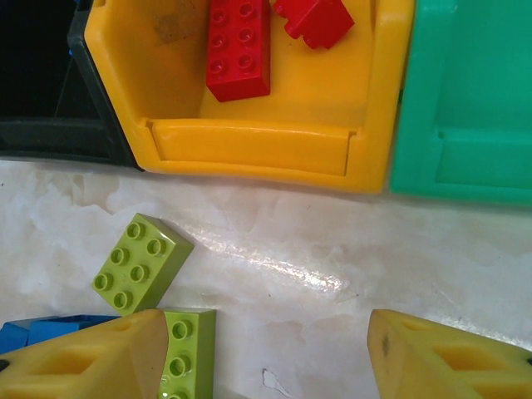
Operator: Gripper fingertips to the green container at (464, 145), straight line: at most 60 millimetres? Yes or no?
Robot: No
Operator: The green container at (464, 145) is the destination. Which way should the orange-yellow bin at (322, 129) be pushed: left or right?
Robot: right
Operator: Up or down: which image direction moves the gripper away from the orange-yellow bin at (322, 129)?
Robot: down
